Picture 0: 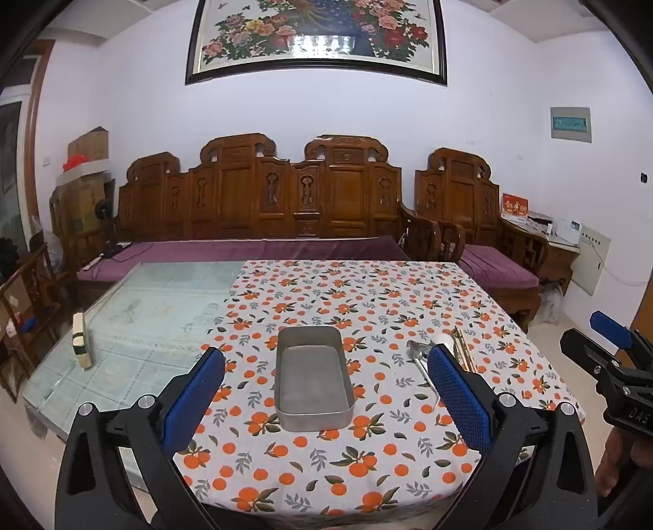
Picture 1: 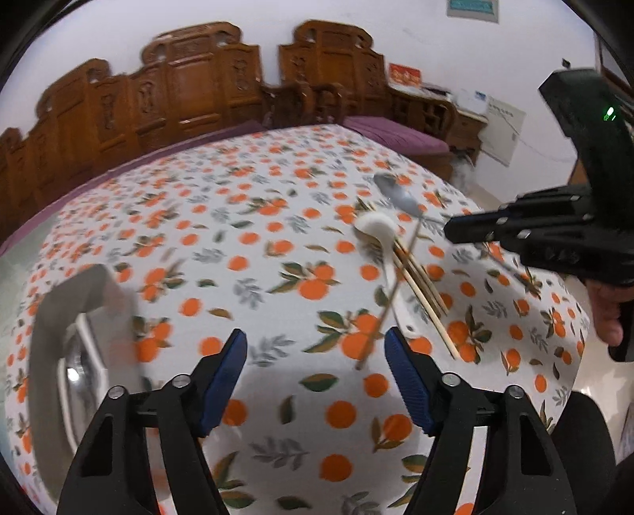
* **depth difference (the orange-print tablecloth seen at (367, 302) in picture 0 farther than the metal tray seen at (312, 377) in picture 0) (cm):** 24.6
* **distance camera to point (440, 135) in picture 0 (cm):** 138.8
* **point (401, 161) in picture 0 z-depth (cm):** 147.4
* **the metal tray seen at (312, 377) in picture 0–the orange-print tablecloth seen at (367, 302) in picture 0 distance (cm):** 30.7
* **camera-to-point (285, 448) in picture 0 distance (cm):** 31.2
